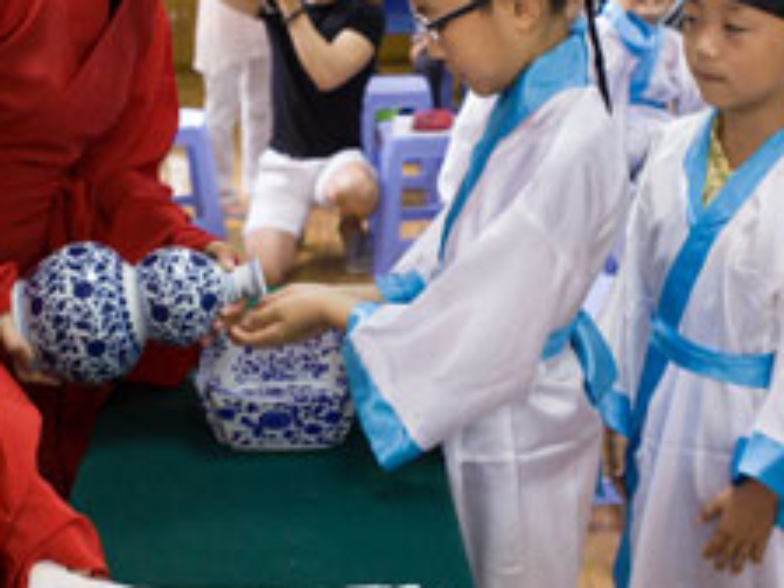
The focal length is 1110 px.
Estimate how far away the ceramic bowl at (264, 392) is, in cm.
128.7
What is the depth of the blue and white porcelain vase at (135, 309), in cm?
120.3
